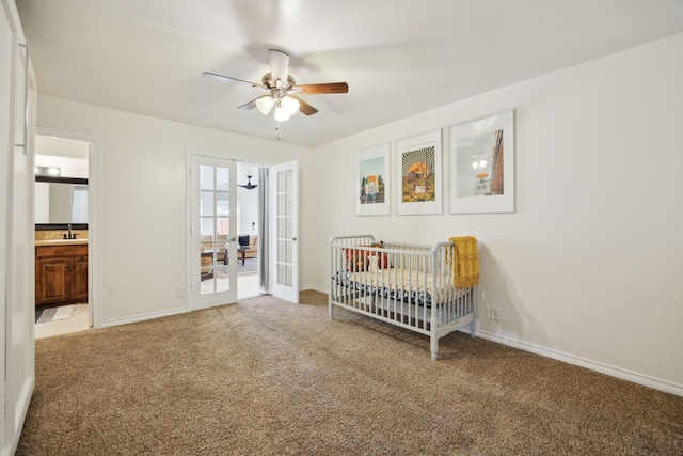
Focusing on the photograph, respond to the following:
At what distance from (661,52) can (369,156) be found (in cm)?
259

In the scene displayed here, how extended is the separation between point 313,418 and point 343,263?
178 cm

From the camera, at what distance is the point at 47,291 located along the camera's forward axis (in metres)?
3.69

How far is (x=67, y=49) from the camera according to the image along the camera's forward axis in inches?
80.7

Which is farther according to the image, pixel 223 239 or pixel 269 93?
pixel 223 239

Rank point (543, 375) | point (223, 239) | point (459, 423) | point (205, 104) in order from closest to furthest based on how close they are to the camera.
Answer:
point (459, 423)
point (543, 375)
point (205, 104)
point (223, 239)

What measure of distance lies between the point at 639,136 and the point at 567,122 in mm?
443

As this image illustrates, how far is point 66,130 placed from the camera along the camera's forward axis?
2.91 m

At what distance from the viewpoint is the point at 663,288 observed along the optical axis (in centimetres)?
193

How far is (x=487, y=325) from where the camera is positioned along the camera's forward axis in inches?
109

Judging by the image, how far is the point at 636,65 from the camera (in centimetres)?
202

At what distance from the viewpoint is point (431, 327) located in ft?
7.75

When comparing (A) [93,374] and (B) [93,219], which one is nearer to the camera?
(A) [93,374]

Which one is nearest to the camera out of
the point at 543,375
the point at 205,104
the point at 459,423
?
the point at 459,423

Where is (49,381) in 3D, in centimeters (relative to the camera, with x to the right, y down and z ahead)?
(-198, 104, 202)

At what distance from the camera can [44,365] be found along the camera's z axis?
7.33ft

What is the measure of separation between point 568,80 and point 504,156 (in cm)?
68

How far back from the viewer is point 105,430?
5.09ft

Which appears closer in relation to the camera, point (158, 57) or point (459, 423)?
point (459, 423)

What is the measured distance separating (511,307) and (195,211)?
3.57 metres

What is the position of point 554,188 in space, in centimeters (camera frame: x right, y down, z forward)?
(169, -31, 236)

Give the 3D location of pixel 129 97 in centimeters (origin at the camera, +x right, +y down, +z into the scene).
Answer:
(-202, -124, 283)

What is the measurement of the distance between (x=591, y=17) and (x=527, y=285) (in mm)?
1885
